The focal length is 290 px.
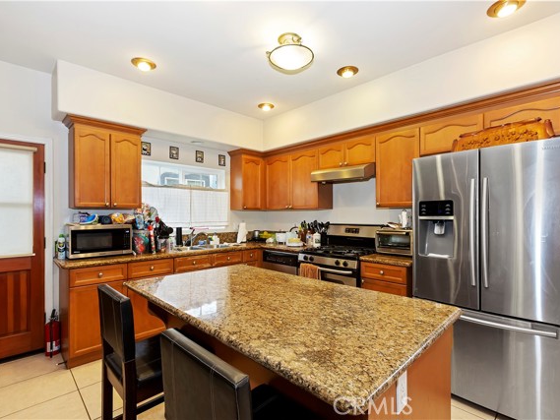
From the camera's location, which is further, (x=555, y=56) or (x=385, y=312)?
(x=555, y=56)

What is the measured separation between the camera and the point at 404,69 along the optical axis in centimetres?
291

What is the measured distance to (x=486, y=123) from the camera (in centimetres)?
247

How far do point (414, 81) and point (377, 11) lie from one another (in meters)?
1.00

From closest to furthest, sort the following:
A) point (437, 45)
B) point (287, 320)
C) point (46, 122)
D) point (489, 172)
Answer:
point (287, 320)
point (489, 172)
point (437, 45)
point (46, 122)

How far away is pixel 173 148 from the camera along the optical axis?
155 inches

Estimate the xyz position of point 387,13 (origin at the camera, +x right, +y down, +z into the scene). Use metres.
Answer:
(0.76, -1.39, 2.09)

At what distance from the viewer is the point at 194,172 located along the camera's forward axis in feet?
13.8

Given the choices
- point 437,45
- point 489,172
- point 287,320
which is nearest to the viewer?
point 287,320

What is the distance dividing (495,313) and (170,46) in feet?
10.6

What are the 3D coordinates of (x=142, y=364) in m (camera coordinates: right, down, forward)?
(-0.70, 0.78, 1.49)

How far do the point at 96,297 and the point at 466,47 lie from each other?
12.9ft

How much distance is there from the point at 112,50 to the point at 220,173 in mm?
2181

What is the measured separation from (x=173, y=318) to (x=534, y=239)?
7.49ft

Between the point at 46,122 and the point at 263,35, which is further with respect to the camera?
the point at 46,122

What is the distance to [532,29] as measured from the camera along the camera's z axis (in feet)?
7.21

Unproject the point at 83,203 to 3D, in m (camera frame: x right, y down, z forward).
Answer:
(-1.94, -0.07, 2.90)

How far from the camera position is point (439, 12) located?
6.83ft

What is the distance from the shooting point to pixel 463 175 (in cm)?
219

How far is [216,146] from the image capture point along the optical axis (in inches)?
164

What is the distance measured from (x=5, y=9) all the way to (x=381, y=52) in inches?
113

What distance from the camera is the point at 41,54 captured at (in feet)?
8.61
